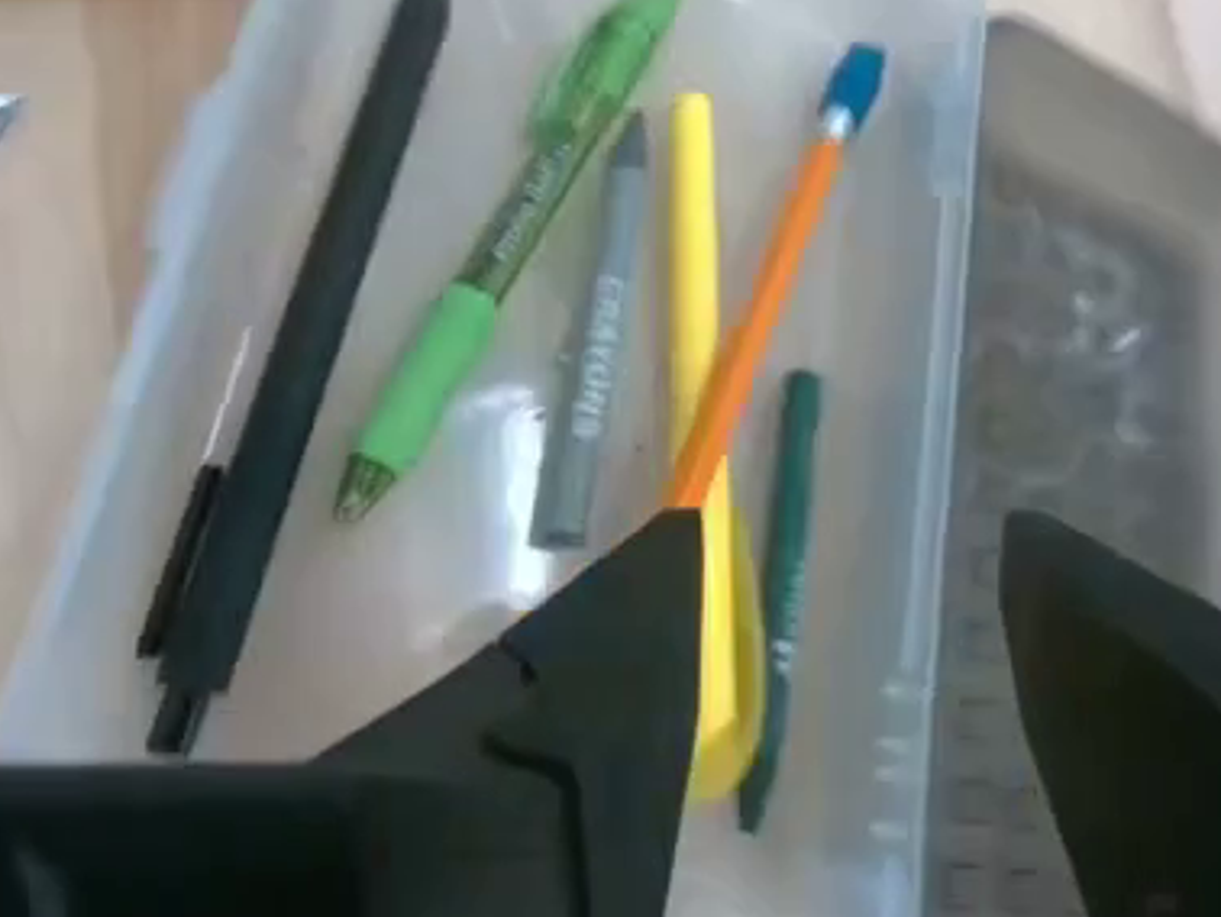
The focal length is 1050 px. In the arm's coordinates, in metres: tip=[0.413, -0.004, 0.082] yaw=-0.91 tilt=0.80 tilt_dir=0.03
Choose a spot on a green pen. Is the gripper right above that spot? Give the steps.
Green pen: at (508, 237)
Where the gripper would land: (536, 588)
Gap right in the image ≈ -0.013 m
Gap up in the image ≈ 0.061 m
Image right, in the arm's axes = (cos(yaw), sin(yaw)) = (cos(-0.91), sin(-0.91)) = (0.614, -0.790)
Image up, in the arm's axes = (-sin(yaw), cos(yaw)) = (0.790, 0.614)
Move = gap right × image right + gap up × image up = -0.013 × (0.614, -0.790) + 0.061 × (0.790, 0.614) = (0.040, 0.048) m
Target = tip + move = (0.413, -0.004) + (0.040, 0.048) = (0.453, 0.044) m
Distance to move = √(0.040² + 0.048²) = 0.062 m
Lined up (within 0.02 m)? 0.062 ≥ 0.02, so no
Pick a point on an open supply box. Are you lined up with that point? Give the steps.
Open supply box: at (469, 456)
Where the gripper would land: (536, 588)
Gap right in the image ≈ -0.014 m
Gap up in the image ≈ 0.022 m
Image right, in the arm's axes = (cos(yaw), sin(yaw)) = (cos(-0.91), sin(-0.91)) = (0.614, -0.790)
Image up, in the arm's axes = (-sin(yaw), cos(yaw)) = (0.790, 0.614)
Move = gap right × image right + gap up × image up = -0.014 × (0.614, -0.790) + 0.022 × (0.790, 0.614) = (0.009, 0.025) m
Target = tip + move = (0.413, -0.004) + (0.009, 0.025) = (0.422, 0.021) m
Distance to move = √(0.009² + 0.025²) = 0.027 m
Lined up (within 0.02 m)? 0.027 ≥ 0.02, so no
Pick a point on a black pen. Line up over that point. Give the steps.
Black pen: at (289, 443)
Where the gripper would land: (536, 588)
Gap right in the image ≈ -0.045 m
Gap up in the image ≈ 0.020 m
Image right, in the arm's axes = (cos(yaw), sin(yaw)) = (cos(-0.91), sin(-0.91)) = (0.614, -0.790)
Image up, in the arm's axes = (-sin(yaw), cos(yaw)) = (0.790, 0.614)
Move = gap right × image right + gap up × image up = -0.045 × (0.614, -0.790) + 0.020 × (0.790, 0.614) = (-0.012, 0.048) m
Target = tip + move = (0.413, -0.004) + (-0.012, 0.048) = (0.401, 0.044) m
Distance to move = √((-0.012)² + 0.048²) = 0.049 m
Lined up already (within 0.02 m)? 0.049 ≥ 0.02, so no
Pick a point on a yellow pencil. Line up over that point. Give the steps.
Yellow pencil: at (696, 237)
Where the gripper would land: (536, 588)
Gap right in the image ≈ 0.024 m
Gap up in the image ≈ 0.069 m
Image right, in the arm's axes = (cos(yaw), sin(yaw)) = (cos(-0.91), sin(-0.91)) = (0.614, -0.790)
Image up, in the arm's axes = (-sin(yaw), cos(yaw)) = (0.790, 0.614)
Move = gap right × image right + gap up × image up = 0.024 × (0.614, -0.790) + 0.069 × (0.790, 0.614) = (0.069, 0.023) m
Target = tip + move = (0.413, -0.004) + (0.069, 0.023) = (0.482, 0.019) m
Distance to move = √(0.069² + 0.023²) = 0.073 m
Lined up already (within 0.02 m)? 0.073 ≥ 0.02, so no
